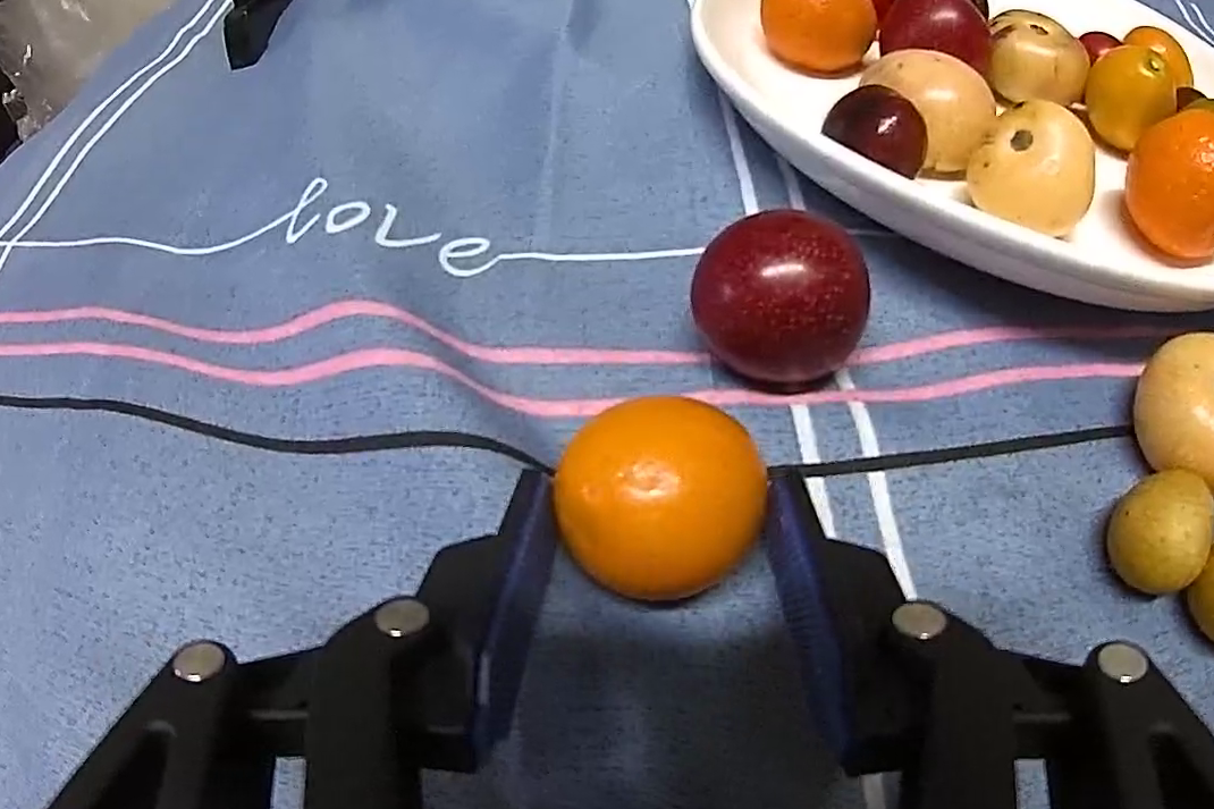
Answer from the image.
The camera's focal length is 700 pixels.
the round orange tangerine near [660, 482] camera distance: 108 millimetres
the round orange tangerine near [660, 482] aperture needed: 36 millimetres
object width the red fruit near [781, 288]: 38 millimetres
